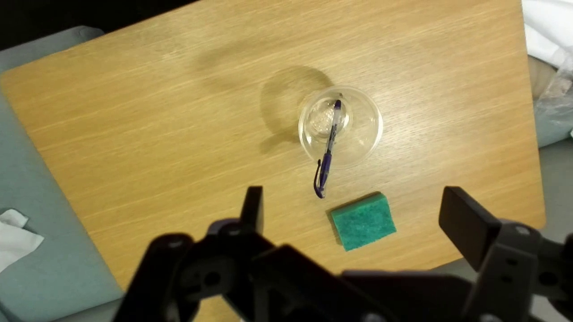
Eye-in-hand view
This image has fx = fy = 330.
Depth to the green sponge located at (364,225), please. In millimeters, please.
Roughly 473 millimeters.

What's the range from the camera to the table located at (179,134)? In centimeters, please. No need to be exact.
Roughly 42 centimeters.

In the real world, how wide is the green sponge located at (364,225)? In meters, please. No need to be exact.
Roughly 0.08 meters.

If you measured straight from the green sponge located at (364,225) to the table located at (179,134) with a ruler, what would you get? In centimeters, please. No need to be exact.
Roughly 28 centimeters.

